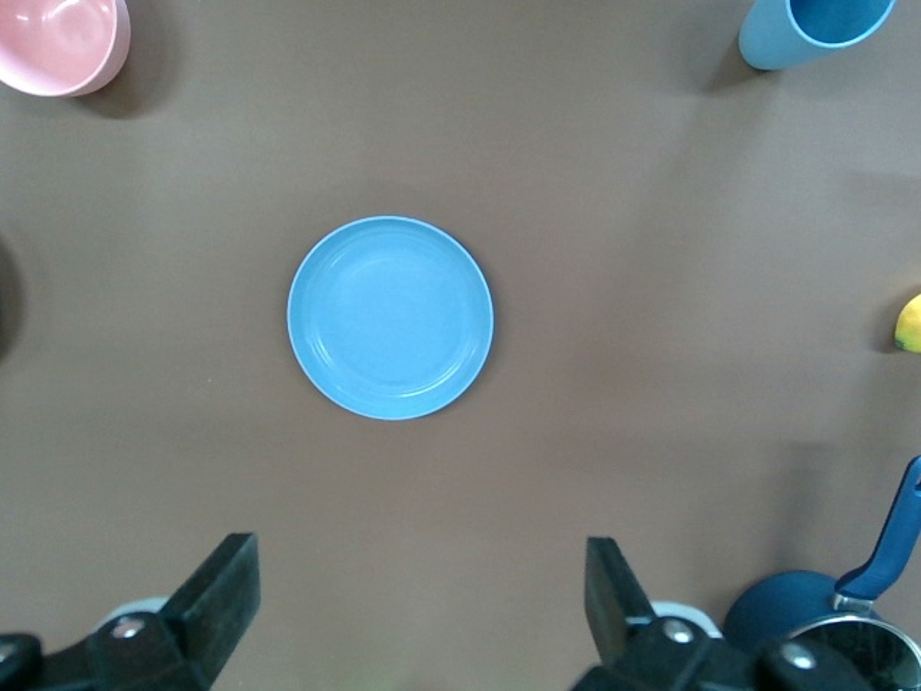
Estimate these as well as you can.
Q: Is the breadth of the blue plate smaller than 9.7 centimeters? (yes/no)
A: no
Q: Give me the depth of the blue plate.
A: approx. 55.7 centimeters
